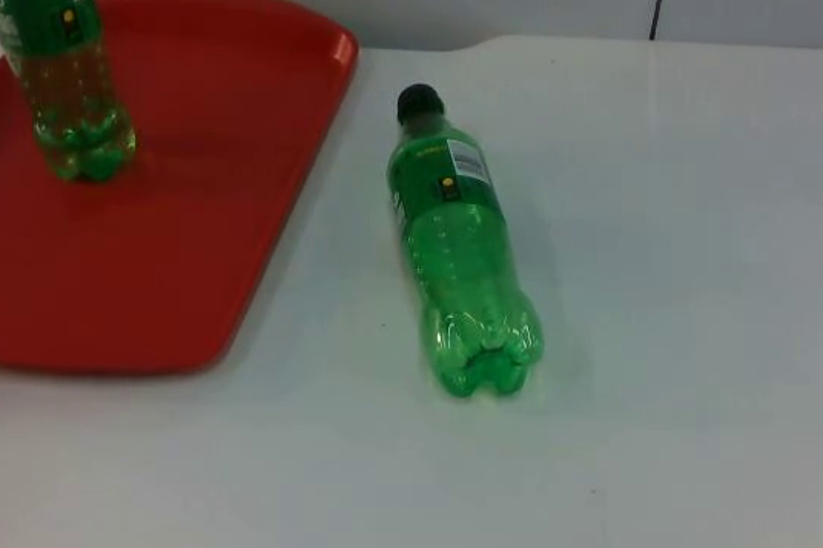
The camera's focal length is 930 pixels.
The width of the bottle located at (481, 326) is 5.7 centimeters.
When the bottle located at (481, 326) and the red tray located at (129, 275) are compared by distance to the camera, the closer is the bottle.
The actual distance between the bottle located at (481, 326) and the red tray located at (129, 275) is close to 22.4 centimeters.
